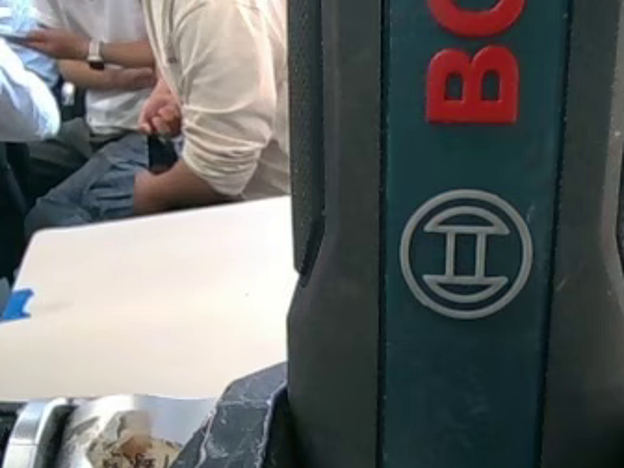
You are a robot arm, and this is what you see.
pixel 6,129 depth (from camera): 1385 millimeters
pixel 519,30 camera depth: 61 millimeters
lens-to-pixel 361,51 distance: 64 millimeters
pixel 526,346 depth: 63 millimeters
depth at pixel 103,201: 1489 millimeters
sensor-to-pixel 517,309 distance: 63 millimeters
pixel 457,437 depth value: 65 millimeters
pixel 361,51 → pixel 457,437 length: 36 millimeters
